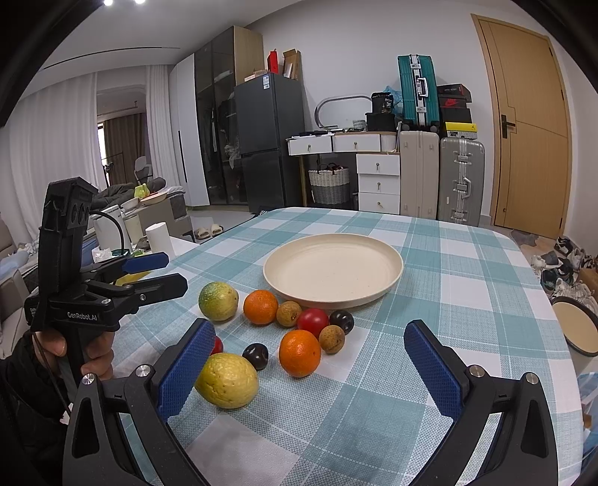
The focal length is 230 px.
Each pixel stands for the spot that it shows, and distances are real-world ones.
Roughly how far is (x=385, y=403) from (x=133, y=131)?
5.92m

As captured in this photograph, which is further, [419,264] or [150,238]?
[150,238]

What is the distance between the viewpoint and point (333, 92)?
6.506ft

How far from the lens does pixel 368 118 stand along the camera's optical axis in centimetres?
167.7

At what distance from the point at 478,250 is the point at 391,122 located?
5.511ft

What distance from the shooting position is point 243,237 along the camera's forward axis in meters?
0.56

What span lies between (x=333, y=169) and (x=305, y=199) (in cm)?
45.9

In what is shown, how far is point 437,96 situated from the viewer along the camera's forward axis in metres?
1.33

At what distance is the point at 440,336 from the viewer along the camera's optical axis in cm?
22.5

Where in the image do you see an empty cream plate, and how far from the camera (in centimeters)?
(332, 269), 37.9 centimeters

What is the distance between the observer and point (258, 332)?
26.3cm

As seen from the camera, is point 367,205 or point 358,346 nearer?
point 358,346

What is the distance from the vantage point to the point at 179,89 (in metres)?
2.38

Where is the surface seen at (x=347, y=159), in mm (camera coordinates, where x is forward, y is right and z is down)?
(2120, 373, -993)

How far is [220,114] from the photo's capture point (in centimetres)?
236.5

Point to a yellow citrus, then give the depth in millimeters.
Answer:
[227,380], 153 millimeters

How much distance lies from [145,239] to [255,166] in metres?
1.66

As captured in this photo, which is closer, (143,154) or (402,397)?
(402,397)

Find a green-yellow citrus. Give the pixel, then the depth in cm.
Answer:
(219, 301), 25.5 cm

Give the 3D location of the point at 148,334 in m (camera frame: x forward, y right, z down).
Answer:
(0.260, -0.234, 0.110)
